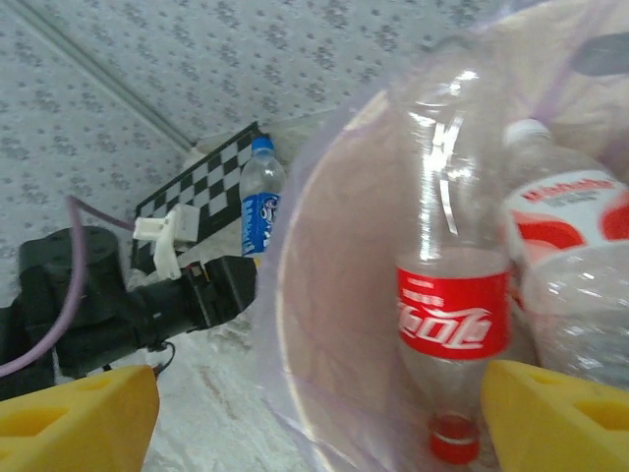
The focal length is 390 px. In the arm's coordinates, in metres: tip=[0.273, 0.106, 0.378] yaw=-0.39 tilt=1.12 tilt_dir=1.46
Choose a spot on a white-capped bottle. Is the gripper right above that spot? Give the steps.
White-capped bottle: at (565, 210)
Spot straight below the gripper: (478, 448)
Gap right in the image ≈ 0.080 m
Gap up in the image ≈ 0.090 m
Image right, in the arm's axes = (cos(yaw), sin(yaw)) = (cos(-0.39), sin(-0.39)) = (0.925, -0.380)
Image up, in the arm's axes = (-sin(yaw), cos(yaw)) = (0.380, 0.925)
Move = gap right × image right + gap up × image up = 0.080 × (0.925, -0.380) + 0.090 × (0.380, 0.925) = (0.108, 0.053) m
New position = tip + move = (0.273, 0.106) + (0.108, 0.053) = (0.381, 0.159) m
Length of the move = √(0.108² + 0.053²) = 0.120 m
Lined up (within 0.02 m)? 0.120 ≥ 0.02, so no
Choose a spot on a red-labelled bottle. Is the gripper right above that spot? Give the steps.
Red-labelled bottle: at (452, 315)
Spot straight below the gripper: (478, 448)
Gap right in the image ≈ 0.015 m, ignoring height (the point only appears left of the landing spot because of the viewpoint)
Gap up in the image ≈ 0.053 m
Image right, in the arm's axes = (cos(yaw), sin(yaw)) = (cos(-0.39), sin(-0.39)) = (0.925, -0.380)
Image up, in the arm's axes = (-sin(yaw), cos(yaw)) = (0.380, 0.925)
Move = gap right × image right + gap up × image up = 0.015 × (0.925, -0.380) + 0.053 × (0.380, 0.925) = (0.034, 0.043) m
New position = tip + move = (0.273, 0.106) + (0.034, 0.043) = (0.307, 0.149) m
Length of the move = √(0.034² + 0.043²) = 0.055 m
Lined up (within 0.02 m)? 0.055 ≥ 0.02, so no
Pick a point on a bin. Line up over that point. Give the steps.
Bin: at (296, 325)
Spot straight below the gripper: (478, 448)
Gap right in the image ≈ -0.056 m
Gap up in the image ≈ 0.050 m
Image right, in the arm's axes = (cos(yaw), sin(yaw)) = (cos(-0.39), sin(-0.39)) = (0.925, -0.380)
Image up, in the arm's axes = (-sin(yaw), cos(yaw)) = (0.380, 0.925)
Move = gap right × image right + gap up × image up = -0.056 × (0.925, -0.380) + 0.050 × (0.380, 0.925) = (-0.033, 0.068) m
New position = tip + move = (0.273, 0.106) + (-0.033, 0.068) = (0.240, 0.174) m
Length of the move = √((-0.033)² + 0.068²) = 0.076 m
Already lined up (within 0.02 m)? 0.076 ≥ 0.02, so no
